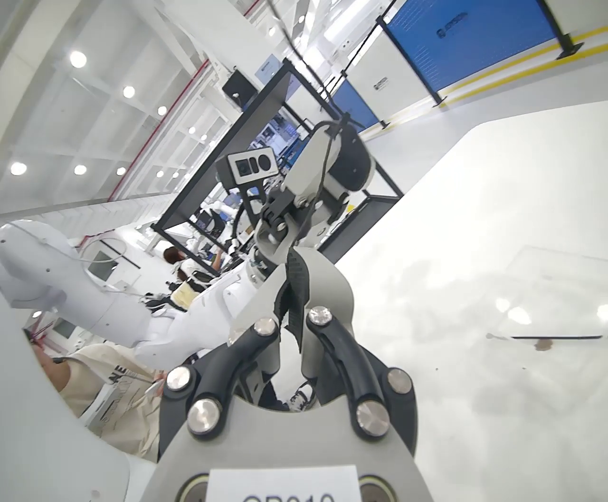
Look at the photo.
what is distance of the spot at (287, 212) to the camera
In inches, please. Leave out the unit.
7.5

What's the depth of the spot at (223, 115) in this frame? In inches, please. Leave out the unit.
178.8

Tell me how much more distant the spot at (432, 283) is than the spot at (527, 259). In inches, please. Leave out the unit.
3.1

